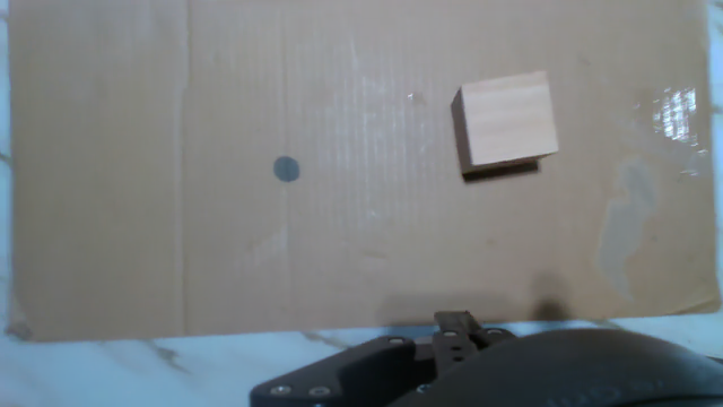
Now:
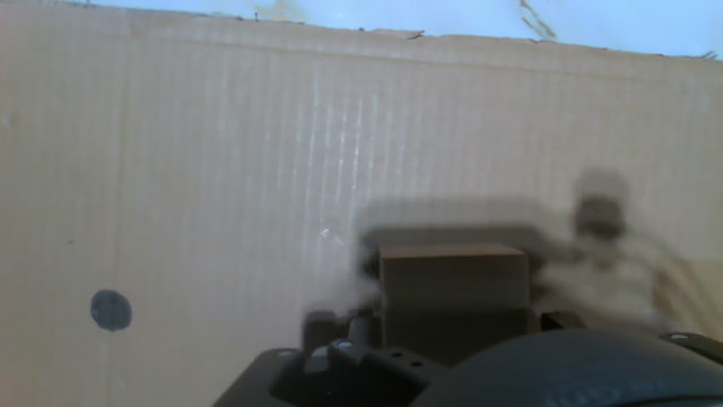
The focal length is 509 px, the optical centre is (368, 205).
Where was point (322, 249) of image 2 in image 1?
[414, 114]
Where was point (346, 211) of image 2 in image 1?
[426, 88]
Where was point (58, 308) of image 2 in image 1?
[253, 172]
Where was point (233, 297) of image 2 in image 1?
[361, 152]
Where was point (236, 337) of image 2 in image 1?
[366, 177]
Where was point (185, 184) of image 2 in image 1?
[324, 84]
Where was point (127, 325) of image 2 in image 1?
[297, 177]
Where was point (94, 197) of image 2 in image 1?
[268, 99]
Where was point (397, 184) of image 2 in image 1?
[457, 66]
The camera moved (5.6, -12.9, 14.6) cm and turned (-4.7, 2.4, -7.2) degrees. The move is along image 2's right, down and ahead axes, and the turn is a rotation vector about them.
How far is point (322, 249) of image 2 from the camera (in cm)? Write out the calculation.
Match in image 1: (414, 114)
Lens distortion: small
With the camera's turn undone = (414, 114) rotated by (4.7, -2.4, 7.2) degrees = (407, 76)
Shift in y = 76 - 249 = -173 px
Pixels from centre = 76 - 205 = -129 px
Depth = (focal length · move down - pixels from centre · move ahead) / shift = (509 · (-12.9) - (-129) · 14.6) / (-173) = (-6566.1 - (-1883.4)) / (-173) = -4682.7 / (-173) = 27.1 cm
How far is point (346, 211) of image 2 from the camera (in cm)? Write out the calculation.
Match in image 1: (426, 88)
Lens distortion: small
With the camera's turn undone = (426, 88) rotated by (4.7, -2.4, 7.2) degrees = (423, 51)
Shift in y = 51 - 211 = -160 px
Pixels from centre = 51 - 205 = -154 px
Depth = (focal length · move down - pixels from centre · move ahead) / shift = (509 · (-12.9) - (-154) · 14.6) / (-160) = (-6566.1 - (-2248.4)) / (-160) = -4317.7 / (-160) = 27.0 cm
